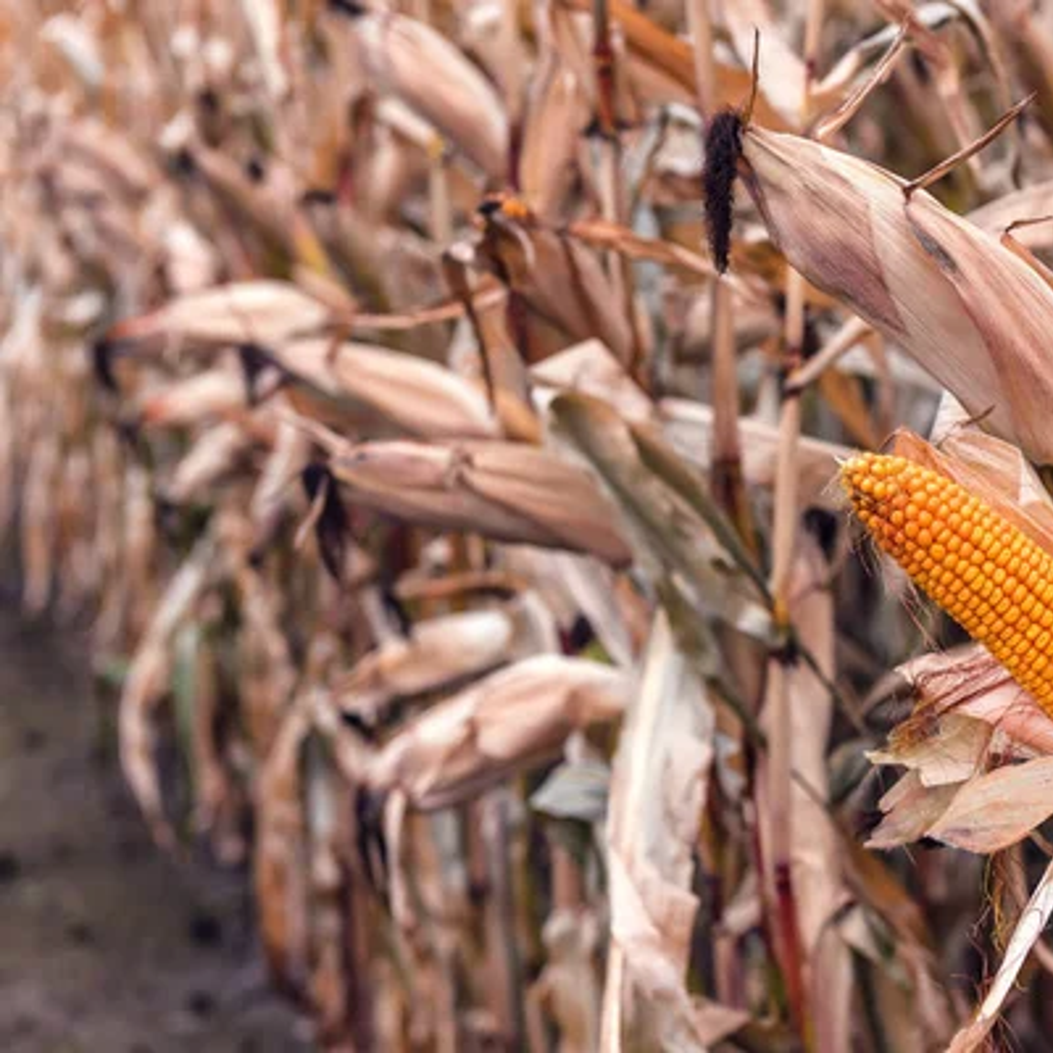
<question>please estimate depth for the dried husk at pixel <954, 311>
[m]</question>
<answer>About 1.093m.</answer>
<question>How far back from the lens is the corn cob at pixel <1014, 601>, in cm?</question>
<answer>About 102.6cm.</answer>
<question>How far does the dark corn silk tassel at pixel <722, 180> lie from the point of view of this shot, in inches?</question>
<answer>About 42.9in.</answer>
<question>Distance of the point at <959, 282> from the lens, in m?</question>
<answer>About 1.086m.</answer>
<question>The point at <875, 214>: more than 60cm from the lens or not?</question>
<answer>Yep.</answer>
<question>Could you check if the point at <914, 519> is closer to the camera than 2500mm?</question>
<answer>Yep.</answer>
